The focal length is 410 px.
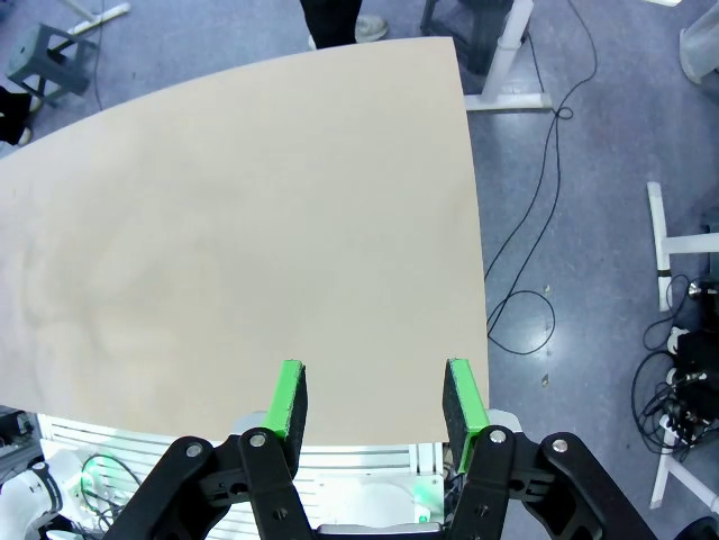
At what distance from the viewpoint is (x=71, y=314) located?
633 mm

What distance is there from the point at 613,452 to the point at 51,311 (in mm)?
1877

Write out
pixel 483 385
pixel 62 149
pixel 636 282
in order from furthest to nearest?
pixel 636 282
pixel 62 149
pixel 483 385

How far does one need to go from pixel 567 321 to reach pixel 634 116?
86.8cm

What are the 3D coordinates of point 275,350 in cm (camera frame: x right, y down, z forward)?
(-12.6, 10.7, 57.8)

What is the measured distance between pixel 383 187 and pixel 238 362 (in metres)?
0.34

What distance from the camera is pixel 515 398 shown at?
4.473ft

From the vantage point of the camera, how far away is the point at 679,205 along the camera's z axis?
1.25 m

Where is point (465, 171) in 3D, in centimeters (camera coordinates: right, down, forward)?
(14.3, -14.6, 53.9)

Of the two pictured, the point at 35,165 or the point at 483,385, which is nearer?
the point at 483,385

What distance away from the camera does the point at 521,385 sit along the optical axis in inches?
53.51

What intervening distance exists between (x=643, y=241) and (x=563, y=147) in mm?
470

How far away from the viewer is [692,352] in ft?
3.50

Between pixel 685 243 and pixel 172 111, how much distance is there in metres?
1.51

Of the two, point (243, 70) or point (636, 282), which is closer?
point (243, 70)

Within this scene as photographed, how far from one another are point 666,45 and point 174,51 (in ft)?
7.49

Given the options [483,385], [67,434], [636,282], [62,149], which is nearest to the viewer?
[483,385]

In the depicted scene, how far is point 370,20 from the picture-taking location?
1.37 m

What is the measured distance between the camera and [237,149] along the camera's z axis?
1.911ft

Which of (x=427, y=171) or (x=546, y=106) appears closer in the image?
(x=427, y=171)

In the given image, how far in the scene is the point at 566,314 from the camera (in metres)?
1.33

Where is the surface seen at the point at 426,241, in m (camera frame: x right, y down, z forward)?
(0.087, -0.049, 0.548)

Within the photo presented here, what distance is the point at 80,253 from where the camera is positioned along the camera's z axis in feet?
2.06
